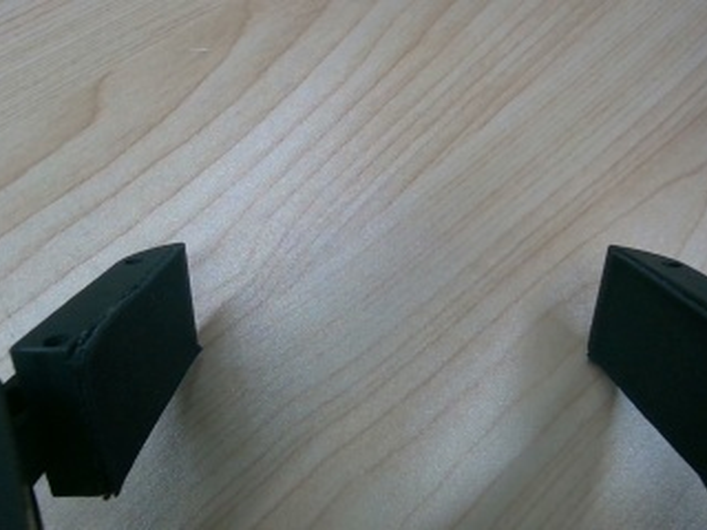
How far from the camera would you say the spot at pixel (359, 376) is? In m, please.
0.098

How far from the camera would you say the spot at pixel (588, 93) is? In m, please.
0.132

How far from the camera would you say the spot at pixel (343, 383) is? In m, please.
0.098

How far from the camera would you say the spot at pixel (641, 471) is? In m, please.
0.090

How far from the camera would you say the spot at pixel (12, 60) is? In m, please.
0.138

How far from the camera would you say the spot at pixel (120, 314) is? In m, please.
0.067

